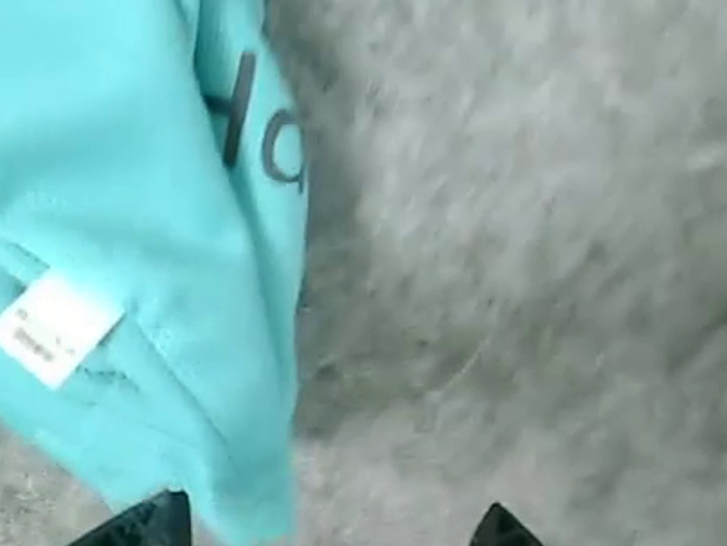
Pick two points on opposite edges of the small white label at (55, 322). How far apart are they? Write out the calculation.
Real span ~ 1.6 cm
Edges: (21, 292), (89, 353)
Span in the image = sqrt((89 - 21)**2 + (353 - 292)**2) = 91 px
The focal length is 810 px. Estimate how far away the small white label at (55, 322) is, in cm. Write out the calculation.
Depth = focal length * real span / span in the image = 810 * 1.6 / 91 = 14.2 cm
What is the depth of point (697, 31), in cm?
15.4
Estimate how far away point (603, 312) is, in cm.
17.7
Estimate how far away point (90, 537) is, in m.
0.117
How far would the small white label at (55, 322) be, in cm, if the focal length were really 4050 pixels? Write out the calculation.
Depth = focal length * real span / span in the image = 4050 * 1.6 / 91 = 71.2 cm
